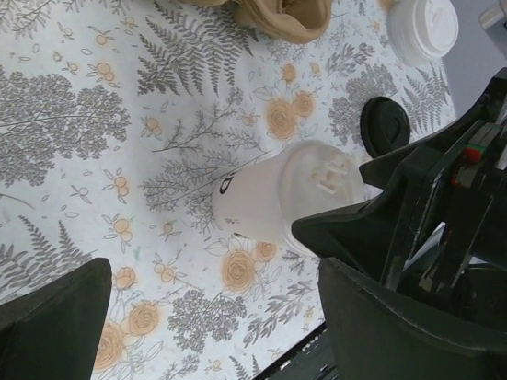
Q: Looking down the gripper's axis, how far ahead of the tips is the brown pulp cup carrier seen at (x=286, y=17)? Round it. Say it as you would aloud.
A: twenty-nine centimetres
Q: Looking at the gripper, is the brown pulp cup carrier seen at (x=286, y=17) off to its left or its right?
A: right
